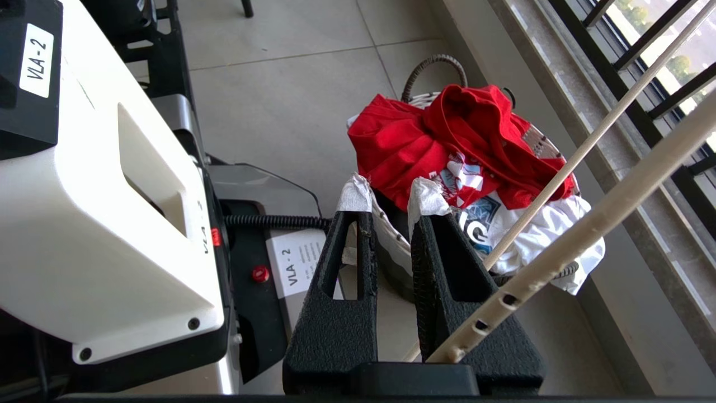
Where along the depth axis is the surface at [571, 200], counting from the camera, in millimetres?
577 mm from the camera.
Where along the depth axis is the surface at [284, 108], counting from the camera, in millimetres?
1050 mm from the camera.
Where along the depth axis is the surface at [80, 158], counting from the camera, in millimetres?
191 mm from the camera.
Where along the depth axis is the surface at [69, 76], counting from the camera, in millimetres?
200 mm from the camera.
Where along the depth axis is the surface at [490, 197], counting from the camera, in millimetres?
590 mm from the camera.
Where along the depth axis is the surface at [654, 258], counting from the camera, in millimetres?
669 mm from the camera.
